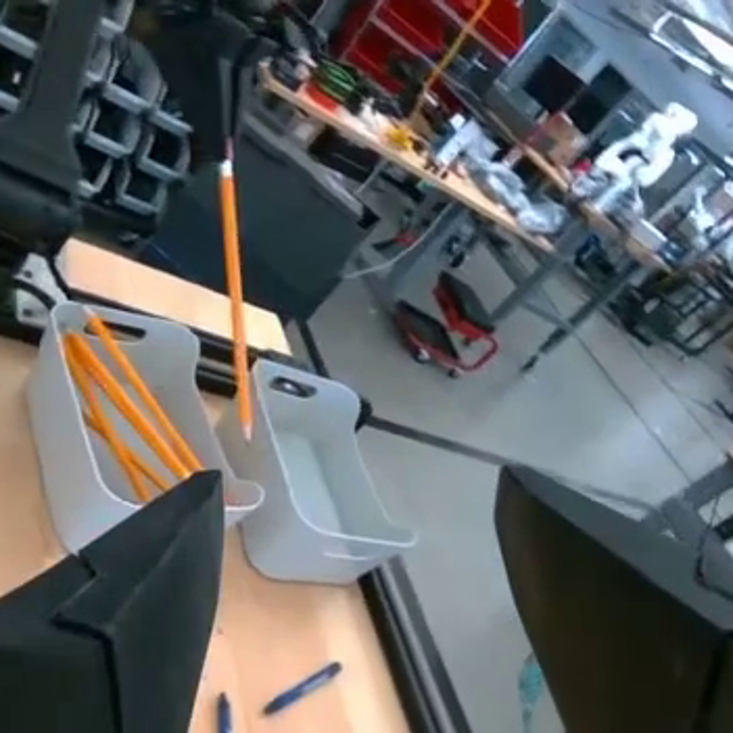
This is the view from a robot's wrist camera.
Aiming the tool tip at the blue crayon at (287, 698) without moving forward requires 2 cm to the left and 34 cm down.
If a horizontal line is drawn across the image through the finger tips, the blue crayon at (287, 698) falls below it.
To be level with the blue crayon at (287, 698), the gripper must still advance 29 cm.
